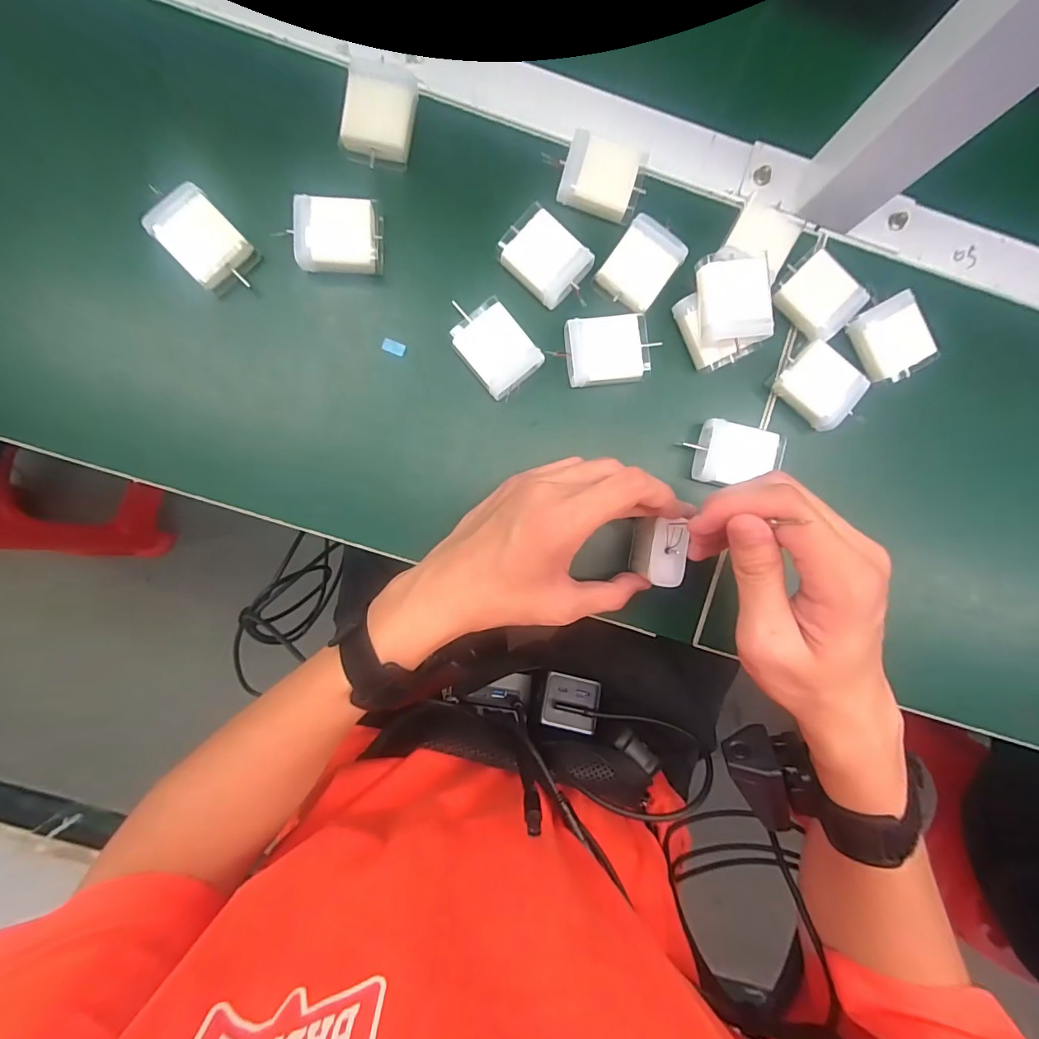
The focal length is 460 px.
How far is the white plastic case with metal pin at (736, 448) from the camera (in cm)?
30.8
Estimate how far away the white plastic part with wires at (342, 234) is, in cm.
29.1
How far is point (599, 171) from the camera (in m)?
0.29
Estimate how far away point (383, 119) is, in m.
0.28
